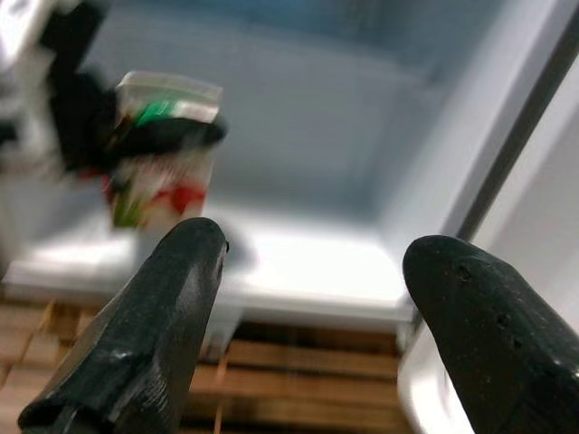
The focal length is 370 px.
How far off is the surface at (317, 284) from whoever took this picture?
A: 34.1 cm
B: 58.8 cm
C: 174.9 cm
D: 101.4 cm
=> A: 34.1 cm
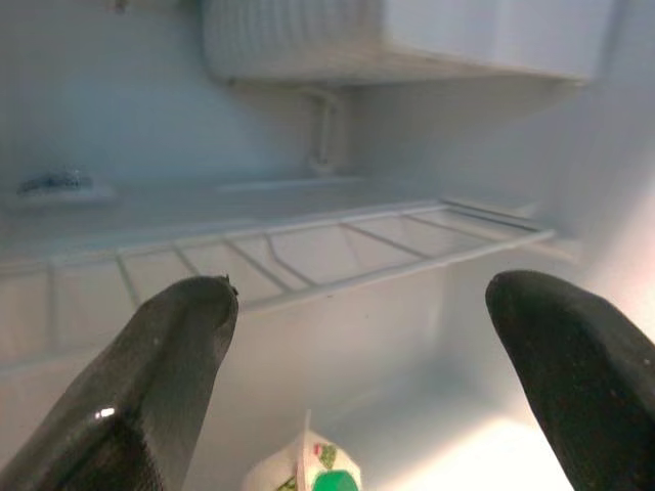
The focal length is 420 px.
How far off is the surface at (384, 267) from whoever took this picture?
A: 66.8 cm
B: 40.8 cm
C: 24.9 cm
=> C: 24.9 cm
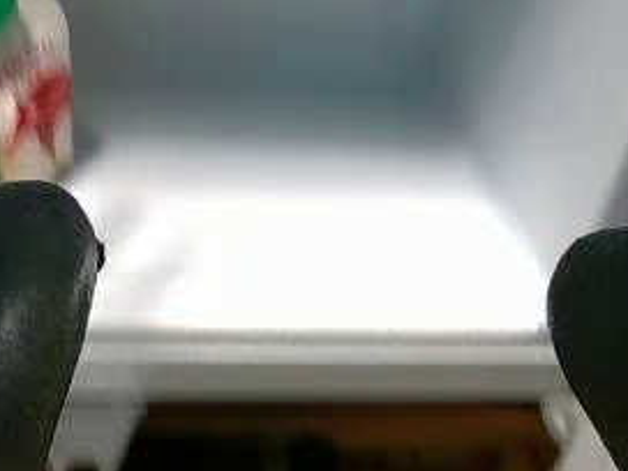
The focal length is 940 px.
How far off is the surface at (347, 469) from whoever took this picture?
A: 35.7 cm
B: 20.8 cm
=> A: 35.7 cm
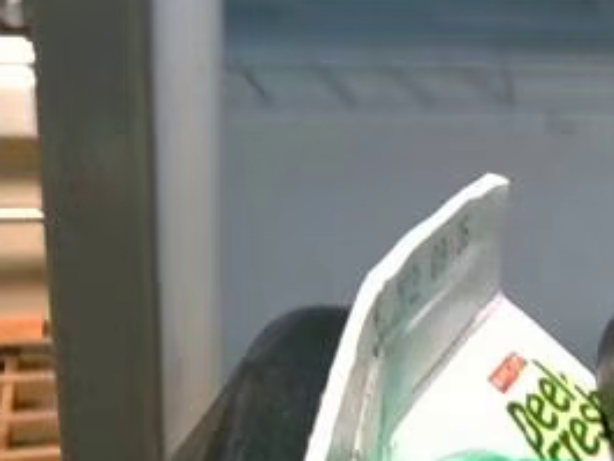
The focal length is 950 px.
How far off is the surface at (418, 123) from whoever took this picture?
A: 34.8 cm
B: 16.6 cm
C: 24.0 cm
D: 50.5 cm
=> A: 34.8 cm
